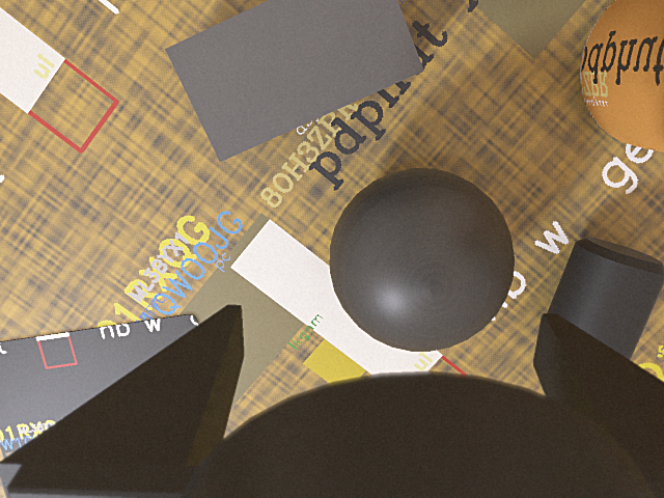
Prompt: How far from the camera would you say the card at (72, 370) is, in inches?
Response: approximately 9.2 inches

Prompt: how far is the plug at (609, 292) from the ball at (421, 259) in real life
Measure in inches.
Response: approximately 2.9 inches

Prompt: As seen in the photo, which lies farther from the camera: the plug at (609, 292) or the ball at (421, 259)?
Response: the plug

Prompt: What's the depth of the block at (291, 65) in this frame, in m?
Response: approximately 0.173 meters

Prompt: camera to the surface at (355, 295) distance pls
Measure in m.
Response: approximately 0.179 meters

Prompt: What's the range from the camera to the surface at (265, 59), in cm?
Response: approximately 17.3 centimeters

